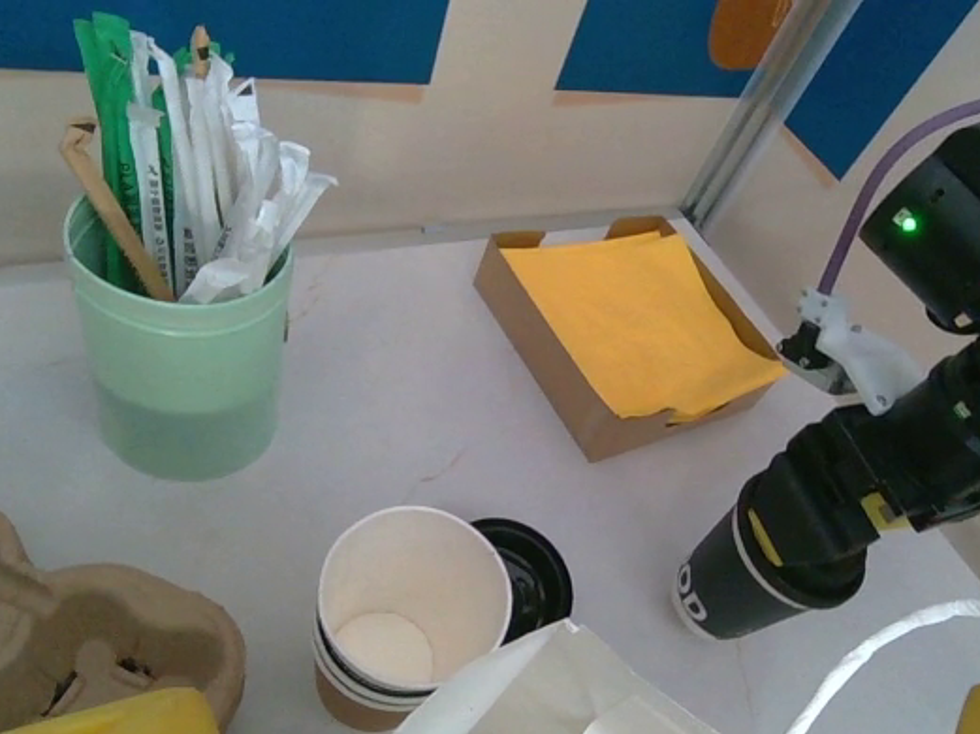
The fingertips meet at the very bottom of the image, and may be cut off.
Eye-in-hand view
> how far left or right do the fingers have to go to be in line with the takeout coffee at [730, 580]
A: 0.091 m right
B: 0.091 m left
A: 0.091 m right
> What is the projected distance from the fingertips to the takeout coffee at [730, 580] along the approach direction?
A: 0.298 m
B: 0.159 m
A: 0.298 m
